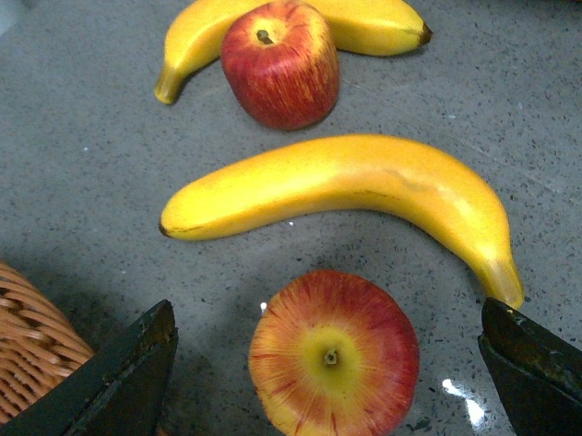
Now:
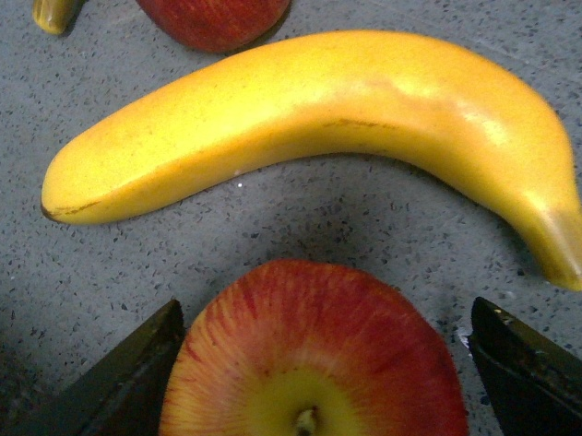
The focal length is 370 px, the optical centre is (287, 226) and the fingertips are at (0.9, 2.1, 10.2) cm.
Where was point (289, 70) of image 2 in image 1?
[336, 157]
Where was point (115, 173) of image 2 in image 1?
[218, 208]
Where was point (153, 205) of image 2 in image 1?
[233, 231]
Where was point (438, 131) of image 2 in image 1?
[426, 203]
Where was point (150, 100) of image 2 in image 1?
[244, 165]
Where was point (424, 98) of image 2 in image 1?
[418, 183]
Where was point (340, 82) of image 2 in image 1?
[367, 168]
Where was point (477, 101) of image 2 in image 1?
[450, 188]
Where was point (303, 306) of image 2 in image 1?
[335, 293]
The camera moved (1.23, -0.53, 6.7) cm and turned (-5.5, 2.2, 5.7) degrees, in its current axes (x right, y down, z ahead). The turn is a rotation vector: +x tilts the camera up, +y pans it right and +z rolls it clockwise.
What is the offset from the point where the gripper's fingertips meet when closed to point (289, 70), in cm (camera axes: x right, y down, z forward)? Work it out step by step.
In image 1: (336, 157)
Lens distortion: small
Corrected for the turn = (336, 157) rotated by (5.5, -2.2, -5.7) degrees = (314, 116)
Shift in y = 116 - 70 = 46 px
Pixels from centre = 116 - 226 = -110 px
Depth = (focal length * move down - pixels from centre * move ahead) / shift = (370 * (-0.53) - (-110) * 6.7) / 46 = (-196.1 - (-737)) / 46 = 540.9 / 46 = 11.8 cm
Right of the camera = (x - centre x) * depth / focal length = (289 - 287) * 11.8 / 370 = 0.1 cm
Down from the camera = (y - centre y) * depth / focal length = (70 - 226) * 11.8 / 370 = -5.0 cm
Offset = (right, down, depth) - fingertips = (0.1, -5.0, 11.8) - (0.9, 2.1, 10.2) = (-0.8, -7.1, 1.6) cm
Between the fingers? no
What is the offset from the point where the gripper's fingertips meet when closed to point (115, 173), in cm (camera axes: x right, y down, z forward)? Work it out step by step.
In image 1: (218, 208)
Lens distortion: small
Corrected for the turn = (218, 208) rotated by (5.5, -2.2, -5.7) degrees = (199, 180)
Shift in x = 199 - 115 = 84 px
Pixels from centre = 199 - 287 = -88 px
Depth = (focal length * move right - pixels from centre * move ahead) / shift = (370 * 1.23 - (-88) * 6.7) / 84 = (455.1 - (-589.6)) / 84 = 1044.7 / 84 = 12.4 cm
Right of the camera = (x - centre x) * depth / focal length = (115 - 287) * 12.4 / 370 = -5.8 cm
Down from the camera = (y - centre y) * depth / focal length = (173 - 226) * 12.4 / 370 = -1.8 cm
Offset = (right, down, depth) - fingertips = (-5.8, -1.8, 12.4) - (0.9, 2.1, 10.2) = (-6.7, -3.9, 2.2) cm
Between the fingers? no
